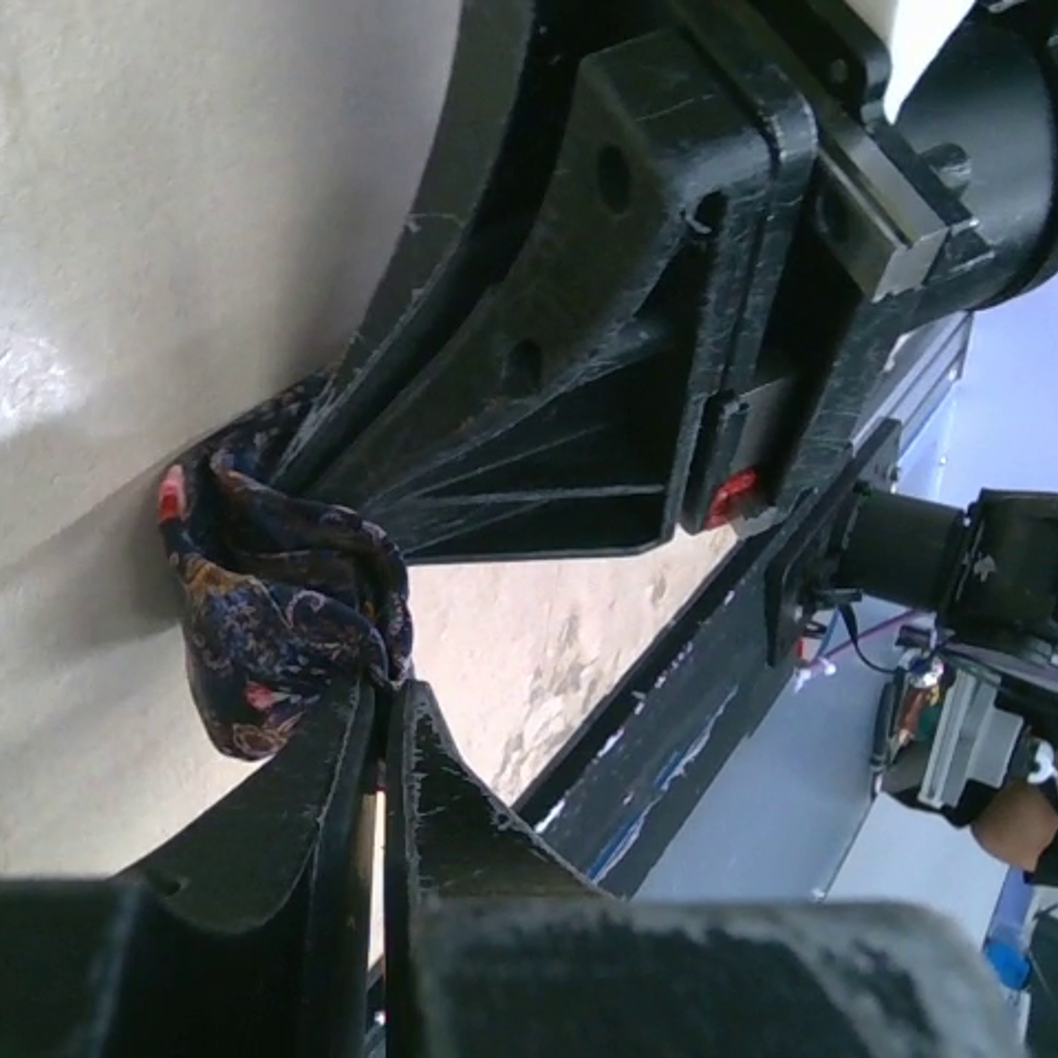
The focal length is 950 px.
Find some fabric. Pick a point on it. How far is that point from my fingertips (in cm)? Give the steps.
Where the fingertips would meet: pixel (385, 690), depth ≈ 14.8 cm
Fabric: pixel (287, 567), depth ≈ 16.3 cm
Forward = object depth - fingertip depth = 16.3 - 14.8 = 1.5 cm
Right of the fingertips ≈ -1.8 cm
Down from the fingertips ≈ -1.8 cm
Total distance = √(forward² + right² + down²) = √(1.5² + (-1.8)² + (-1.8)²) = 3.0 cm
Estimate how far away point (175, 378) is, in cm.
17.5
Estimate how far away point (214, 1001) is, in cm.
4.7
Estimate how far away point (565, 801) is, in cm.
36.8
